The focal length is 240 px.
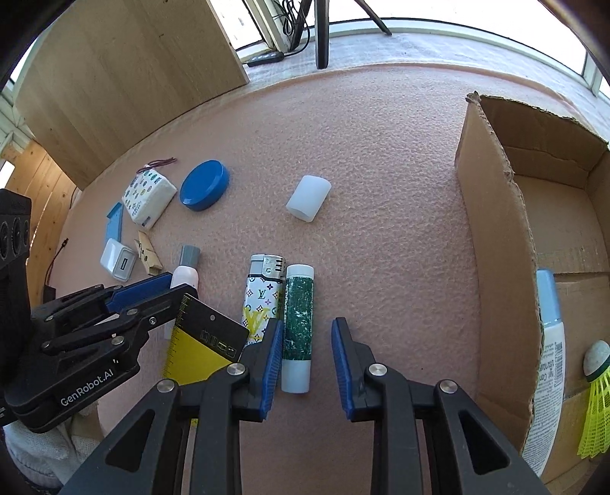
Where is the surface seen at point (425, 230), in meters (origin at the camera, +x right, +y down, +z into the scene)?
(0.072, -0.021, 0.129)

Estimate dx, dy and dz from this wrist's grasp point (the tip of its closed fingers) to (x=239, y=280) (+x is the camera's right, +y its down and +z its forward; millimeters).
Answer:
(-46, -26, 25)

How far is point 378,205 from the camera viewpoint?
0.143m

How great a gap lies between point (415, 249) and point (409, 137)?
0.097 metres

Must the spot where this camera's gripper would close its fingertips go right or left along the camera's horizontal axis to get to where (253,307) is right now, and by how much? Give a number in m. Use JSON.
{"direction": "left", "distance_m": 0.032}

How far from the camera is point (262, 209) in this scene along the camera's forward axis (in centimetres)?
16.8

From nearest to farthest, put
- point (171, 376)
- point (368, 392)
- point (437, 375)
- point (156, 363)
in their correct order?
point (368, 392)
point (437, 375)
point (171, 376)
point (156, 363)

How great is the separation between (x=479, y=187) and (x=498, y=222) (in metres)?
0.029

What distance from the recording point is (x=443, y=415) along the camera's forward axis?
5.2 centimetres

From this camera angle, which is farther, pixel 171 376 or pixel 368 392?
pixel 171 376

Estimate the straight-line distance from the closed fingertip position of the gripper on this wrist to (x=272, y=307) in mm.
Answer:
24

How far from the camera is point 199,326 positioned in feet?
0.432

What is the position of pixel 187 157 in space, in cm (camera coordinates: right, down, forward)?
(-13.8, -12.5, 22.9)

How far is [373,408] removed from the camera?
0.211ft

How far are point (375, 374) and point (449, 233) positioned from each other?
9.9 centimetres

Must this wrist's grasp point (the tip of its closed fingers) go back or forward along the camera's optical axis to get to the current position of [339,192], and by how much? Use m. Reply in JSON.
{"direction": "forward", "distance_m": 0.025}

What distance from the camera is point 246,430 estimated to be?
11.9cm

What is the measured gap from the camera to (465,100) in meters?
0.152

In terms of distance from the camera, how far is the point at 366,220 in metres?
0.142

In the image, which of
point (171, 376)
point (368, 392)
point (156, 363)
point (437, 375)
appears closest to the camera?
point (368, 392)

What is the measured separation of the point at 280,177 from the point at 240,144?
0.075 metres

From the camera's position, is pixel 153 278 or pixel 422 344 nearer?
pixel 422 344

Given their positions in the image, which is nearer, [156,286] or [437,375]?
[437,375]

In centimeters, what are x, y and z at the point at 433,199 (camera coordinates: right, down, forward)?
(8.3, -4.2, 13.3)

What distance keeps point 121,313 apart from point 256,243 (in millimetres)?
100

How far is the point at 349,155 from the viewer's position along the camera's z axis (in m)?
0.163
